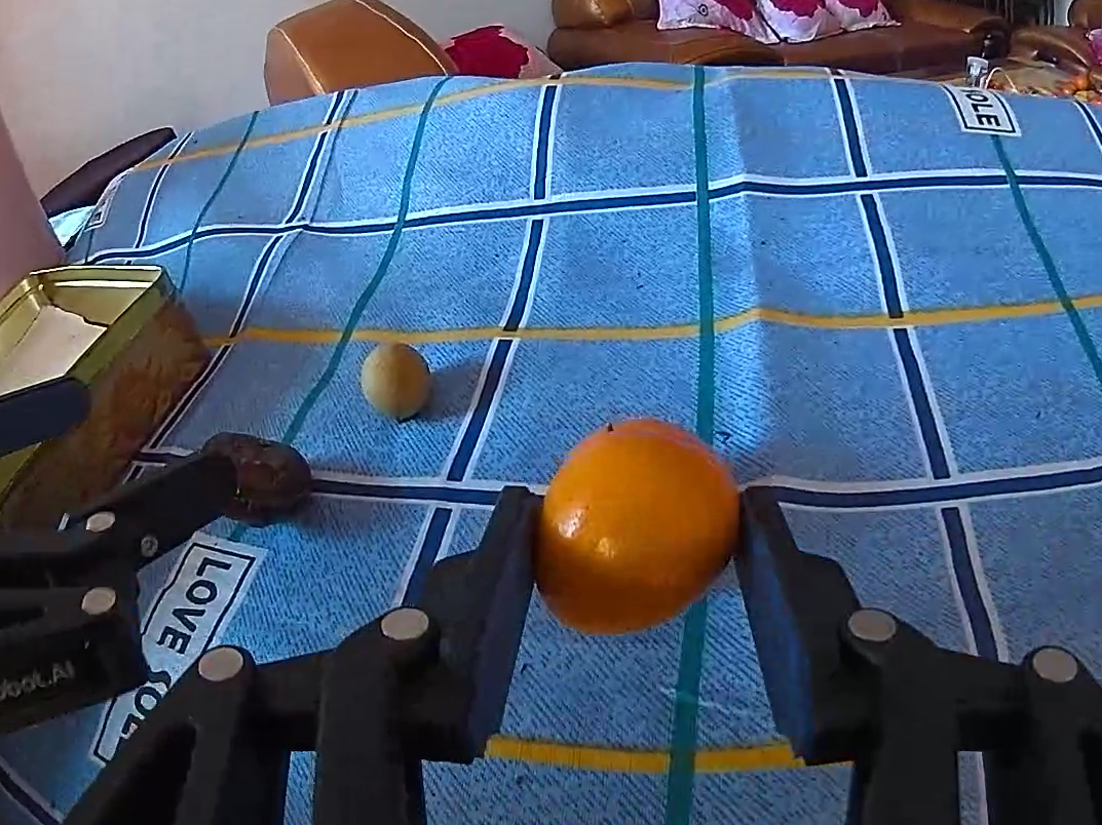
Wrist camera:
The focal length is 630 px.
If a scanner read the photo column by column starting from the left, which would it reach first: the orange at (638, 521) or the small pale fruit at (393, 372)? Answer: the small pale fruit
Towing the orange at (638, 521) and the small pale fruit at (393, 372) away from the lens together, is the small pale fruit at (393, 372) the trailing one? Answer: no
